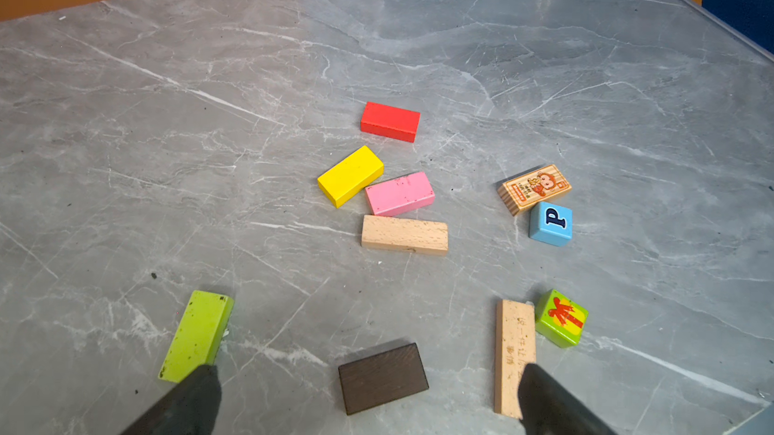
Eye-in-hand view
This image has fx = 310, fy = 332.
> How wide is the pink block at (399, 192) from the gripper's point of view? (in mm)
32 mm.
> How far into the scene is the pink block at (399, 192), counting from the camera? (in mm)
293 mm.
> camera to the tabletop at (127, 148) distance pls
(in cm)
33 cm.
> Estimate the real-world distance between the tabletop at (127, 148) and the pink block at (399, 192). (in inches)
11 in.
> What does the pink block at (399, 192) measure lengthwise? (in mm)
61 mm.
